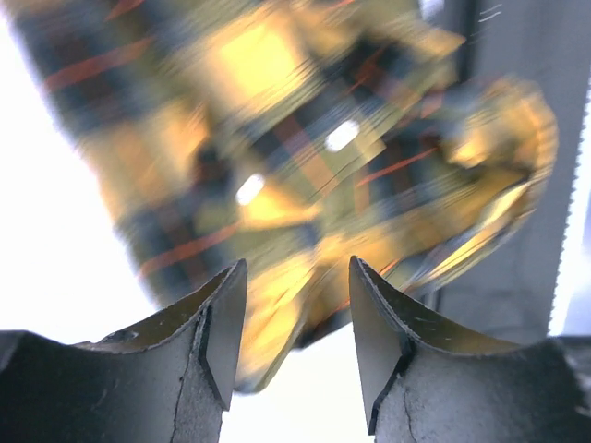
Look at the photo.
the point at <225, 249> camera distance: 25.3 centimetres
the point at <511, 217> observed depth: 26.0 centimetres
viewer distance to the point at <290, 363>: 29.4 centimetres
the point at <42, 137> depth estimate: 23.8 centimetres
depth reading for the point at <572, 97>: 29.8 centimetres
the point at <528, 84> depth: 29.0 centimetres
